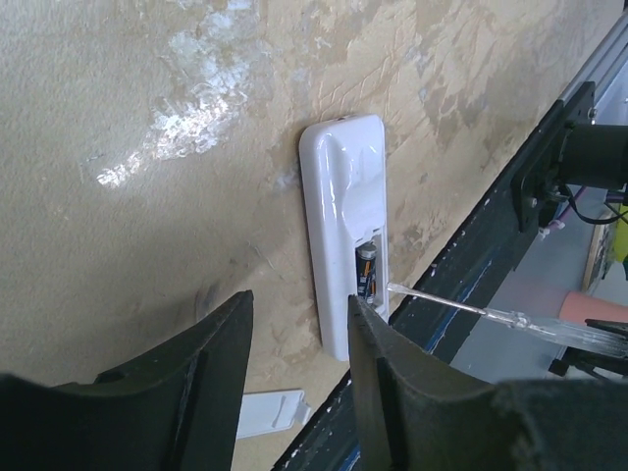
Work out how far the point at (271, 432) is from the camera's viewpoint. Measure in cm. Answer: 20.9 centimetres.
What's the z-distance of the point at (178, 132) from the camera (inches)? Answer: 5.3 inches.
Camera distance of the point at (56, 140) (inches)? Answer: 4.3 inches.
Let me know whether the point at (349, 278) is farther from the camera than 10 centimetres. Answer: Yes.
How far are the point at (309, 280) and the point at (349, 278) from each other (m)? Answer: 0.022 metres.
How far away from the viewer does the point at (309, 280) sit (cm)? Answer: 20.1 centimetres.
